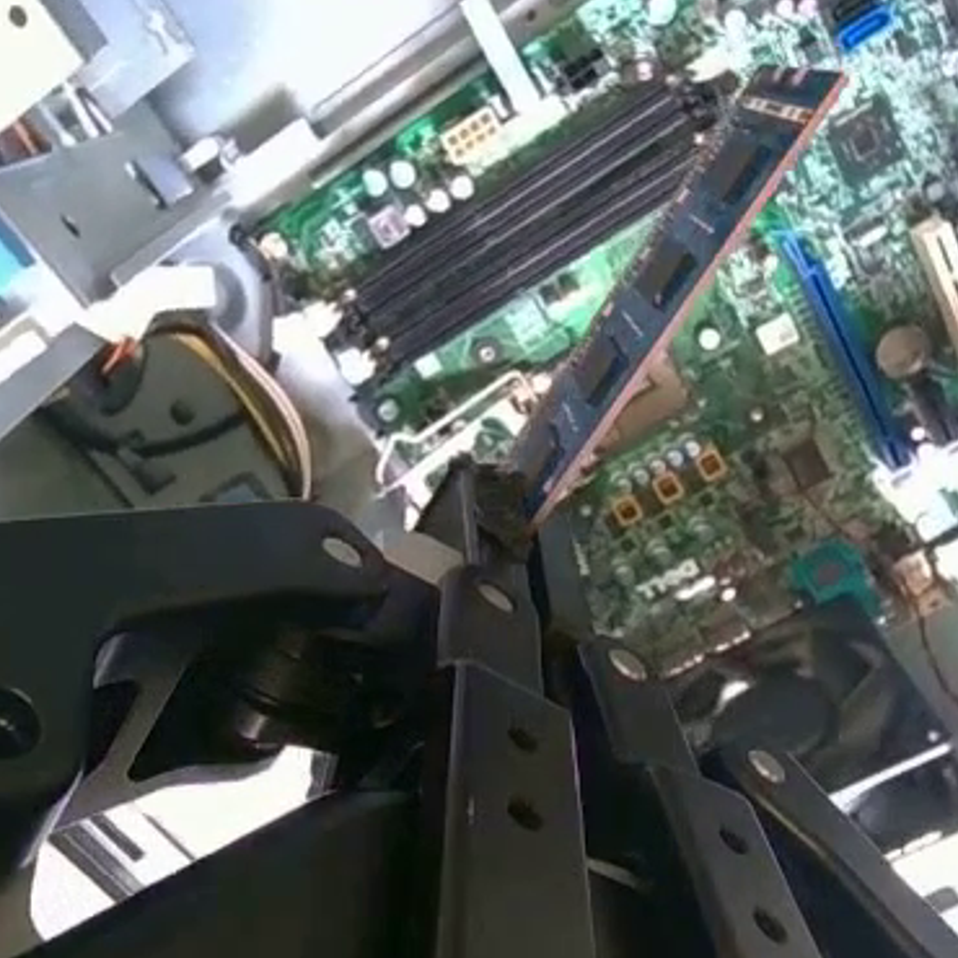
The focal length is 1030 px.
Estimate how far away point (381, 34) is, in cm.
34.3
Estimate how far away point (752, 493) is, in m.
0.408
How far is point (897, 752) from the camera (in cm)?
30.0
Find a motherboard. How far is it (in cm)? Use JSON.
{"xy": [889, 366], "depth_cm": 37.7}
